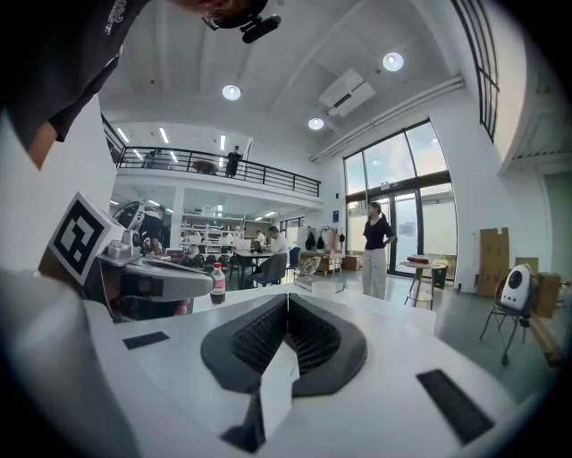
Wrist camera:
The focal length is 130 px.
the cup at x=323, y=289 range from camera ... 41 centimetres
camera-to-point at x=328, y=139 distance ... 491 centimetres
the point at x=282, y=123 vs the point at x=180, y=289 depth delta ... 432 centimetres
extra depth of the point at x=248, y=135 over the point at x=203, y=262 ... 85 centimetres
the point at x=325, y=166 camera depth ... 544 centimetres
